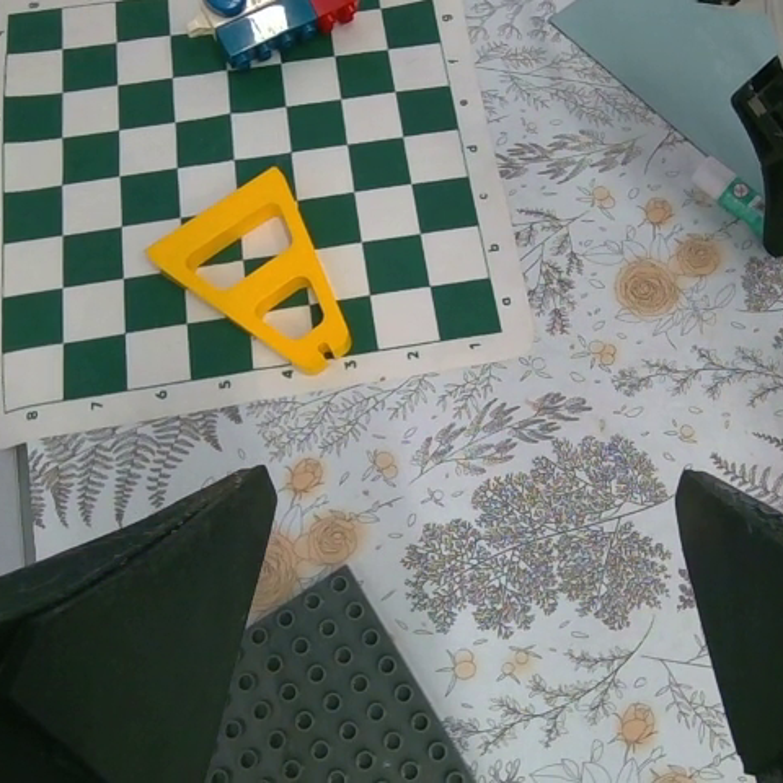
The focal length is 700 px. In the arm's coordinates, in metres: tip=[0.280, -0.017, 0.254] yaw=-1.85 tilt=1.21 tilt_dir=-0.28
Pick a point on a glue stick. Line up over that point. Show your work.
Glue stick: pixel (726, 188)
Where the gripper would land: (468, 585)
Error right in the image ≈ 0.160 m
Error up in the image ≈ 0.239 m
Image right, in the arm's axes = (cos(yaw), sin(yaw)) = (cos(-1.85), sin(-1.85)) = (-0.276, -0.961)
Image up, in the arm's axes = (-sin(yaw), cos(yaw)) = (0.961, -0.276)
Move = error right * image right + error up * image up = 0.160 * (-0.276, -0.961) + 0.239 * (0.961, -0.276) = (0.186, -0.220) m
Target = tip + move = (0.280, -0.017) + (0.186, -0.220) = (0.466, -0.237) m
Distance to move = sqrt(0.186^2 + (-0.220)^2) = 0.288 m
Lined up before the move (within 0.02 m)? 0.288 >= 0.02, so no
